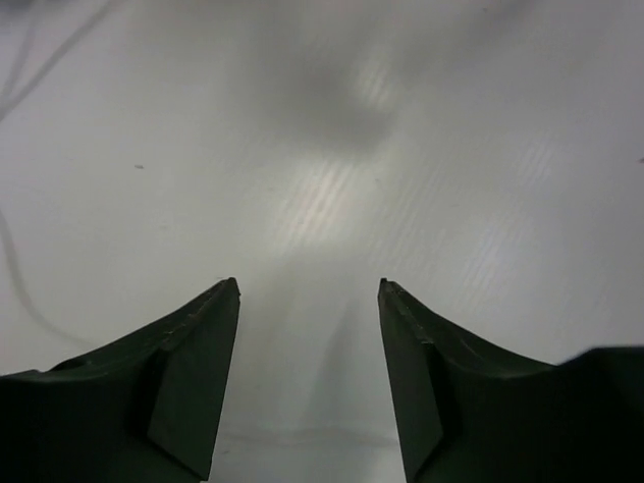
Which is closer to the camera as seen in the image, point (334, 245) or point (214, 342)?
point (214, 342)

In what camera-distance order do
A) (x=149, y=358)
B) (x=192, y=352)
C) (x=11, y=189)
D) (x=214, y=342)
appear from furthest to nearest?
(x=11, y=189), (x=214, y=342), (x=192, y=352), (x=149, y=358)

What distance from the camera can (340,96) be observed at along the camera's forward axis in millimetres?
231

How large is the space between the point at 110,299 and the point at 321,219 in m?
0.125

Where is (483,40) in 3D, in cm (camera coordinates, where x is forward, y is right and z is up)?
(23.5, 9.6, 12.0)

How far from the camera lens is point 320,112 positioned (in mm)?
230

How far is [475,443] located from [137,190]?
21.5cm

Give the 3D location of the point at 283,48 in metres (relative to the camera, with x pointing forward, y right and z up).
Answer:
(0.231, -0.022, 0.112)

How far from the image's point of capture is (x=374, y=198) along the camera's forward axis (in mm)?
229

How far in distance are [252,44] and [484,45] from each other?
0.452 feet

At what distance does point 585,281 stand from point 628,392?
0.235 metres

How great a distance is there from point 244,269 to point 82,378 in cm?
16.2

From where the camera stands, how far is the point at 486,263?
229 mm

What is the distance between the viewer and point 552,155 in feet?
0.765

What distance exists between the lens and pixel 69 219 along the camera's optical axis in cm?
22.2

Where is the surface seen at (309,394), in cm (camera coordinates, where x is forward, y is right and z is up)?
(22.2, -0.7, -8.5)

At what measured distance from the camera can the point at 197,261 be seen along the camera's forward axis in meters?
0.224

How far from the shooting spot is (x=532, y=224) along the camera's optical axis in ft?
0.757

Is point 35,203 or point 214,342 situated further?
point 35,203

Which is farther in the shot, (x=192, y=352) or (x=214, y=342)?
(x=214, y=342)

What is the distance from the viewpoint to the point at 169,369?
0.285 feet

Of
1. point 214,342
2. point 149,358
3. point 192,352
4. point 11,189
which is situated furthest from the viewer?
point 11,189

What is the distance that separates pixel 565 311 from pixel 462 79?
14.8 centimetres
